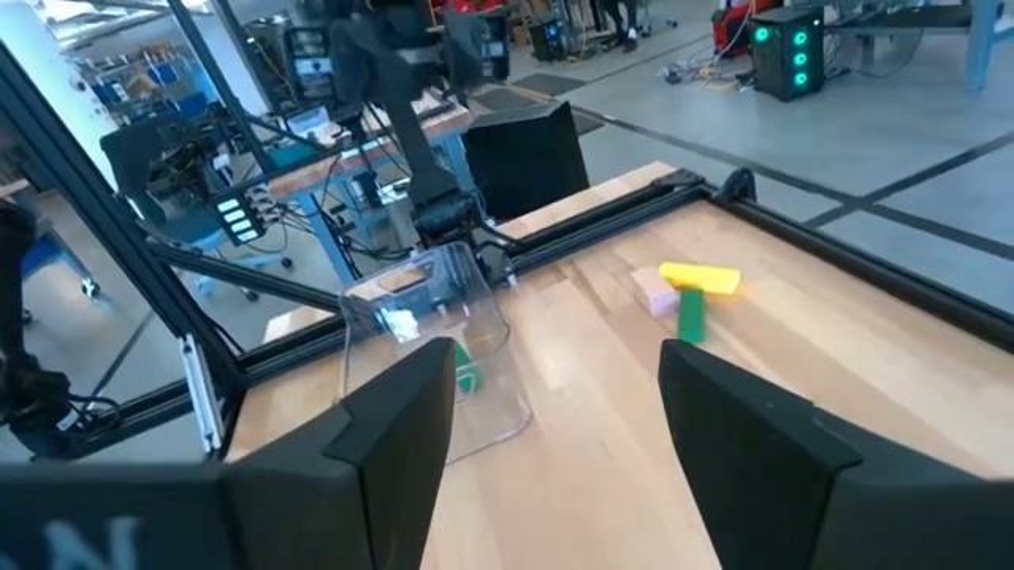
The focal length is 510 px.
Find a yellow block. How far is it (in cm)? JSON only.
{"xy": [716, 279], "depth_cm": 56.6}
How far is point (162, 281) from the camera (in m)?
0.614
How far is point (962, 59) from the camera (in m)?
3.060
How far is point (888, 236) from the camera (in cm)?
186.2
